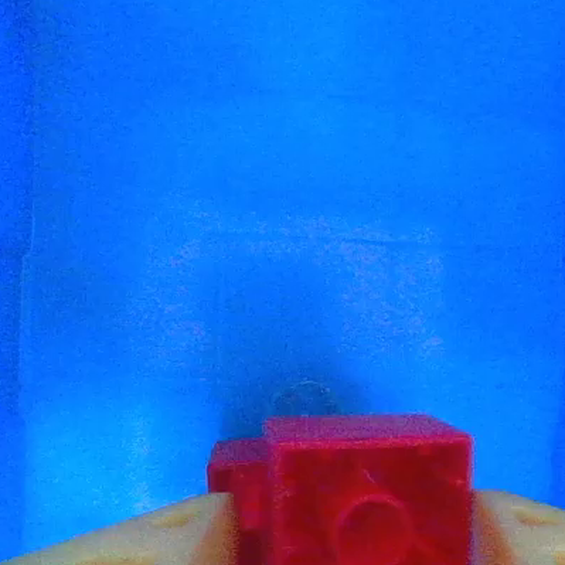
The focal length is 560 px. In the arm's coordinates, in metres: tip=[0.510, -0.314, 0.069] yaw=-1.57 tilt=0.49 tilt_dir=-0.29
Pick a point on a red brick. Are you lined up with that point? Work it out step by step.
Red brick: pixel (373, 518)
Going straight down, the gripper lands at: (350, 522)
Error right in the picture ≈ 0.002 m
Error up in the picture ≈ 0.005 m
Picture right, in the arm's axes = (cos(yaw), sin(yaw)) = (cos(-1.57), sin(-1.57)) = (0.001, -1.000)
Picture up, in the arm's axes = (-sin(yaw), cos(yaw)) = (1.000, 0.001)
Move = error right * picture right + error up * picture up = 0.002 * (0.001, -1.000) + 0.005 * (1.000, 0.001) = (0.005, -0.002) m
New position = tip + move = (0.510, -0.314) + (0.005, -0.002) = (0.515, -0.316) m
Distance to move = sqrt(0.005^2 + (-0.002)^2) = 0.005 m
Lined up (within 0.02 m)? 0.005 < 0.02, so yes
